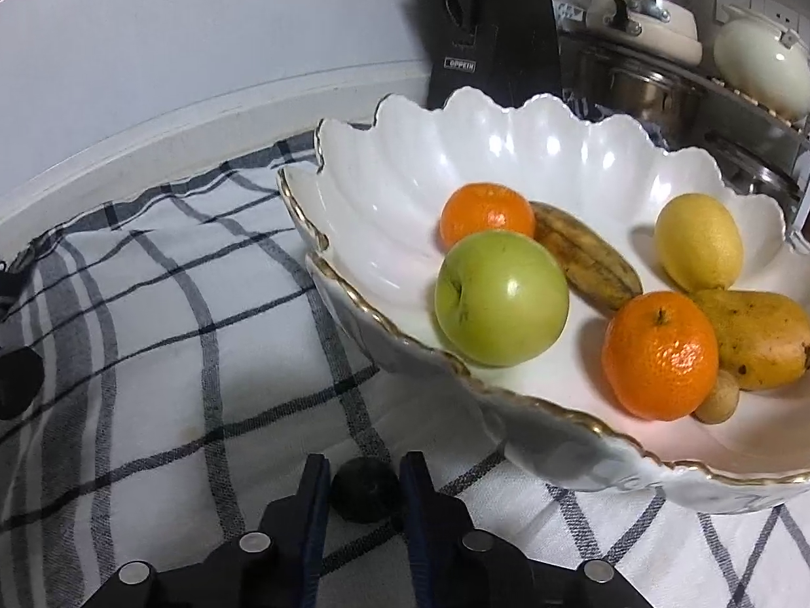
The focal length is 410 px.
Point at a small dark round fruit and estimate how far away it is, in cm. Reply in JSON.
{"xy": [366, 489], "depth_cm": 11.7}
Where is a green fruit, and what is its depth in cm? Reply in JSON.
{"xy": [501, 294], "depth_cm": 12.0}
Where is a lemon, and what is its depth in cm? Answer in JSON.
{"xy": [697, 234], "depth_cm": 14.6}
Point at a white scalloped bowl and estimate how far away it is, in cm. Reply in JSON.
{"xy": [366, 214], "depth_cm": 17.8}
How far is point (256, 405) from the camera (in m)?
0.153
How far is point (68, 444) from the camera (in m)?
0.141
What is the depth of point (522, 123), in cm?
22.7
